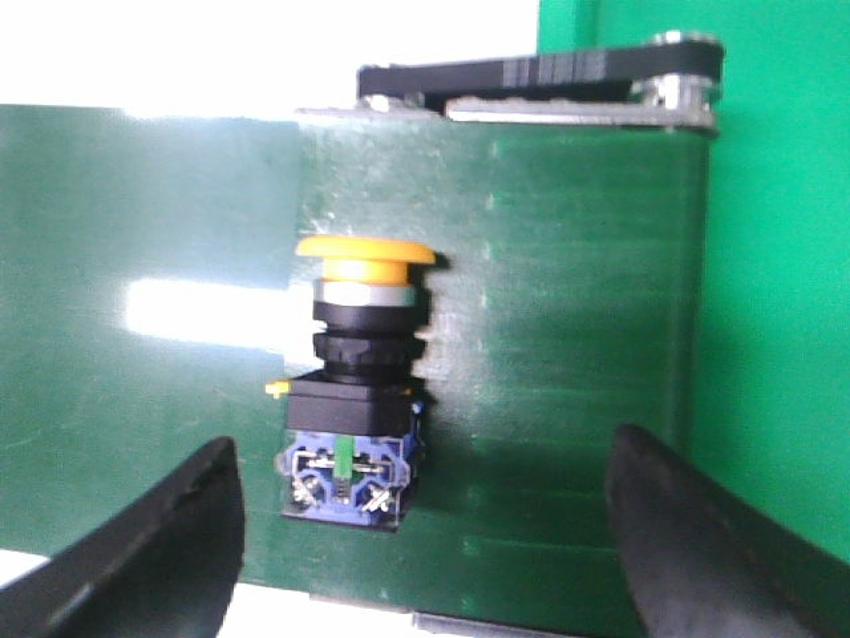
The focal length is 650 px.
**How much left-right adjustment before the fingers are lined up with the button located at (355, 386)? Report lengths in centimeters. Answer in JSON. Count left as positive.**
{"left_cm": 2.1}

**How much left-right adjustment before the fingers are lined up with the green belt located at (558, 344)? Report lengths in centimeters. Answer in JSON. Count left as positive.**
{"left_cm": -3.8}

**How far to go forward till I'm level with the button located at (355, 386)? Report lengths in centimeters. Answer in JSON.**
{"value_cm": 6.0}

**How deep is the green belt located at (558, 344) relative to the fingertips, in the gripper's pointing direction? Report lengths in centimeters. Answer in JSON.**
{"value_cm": 8.4}

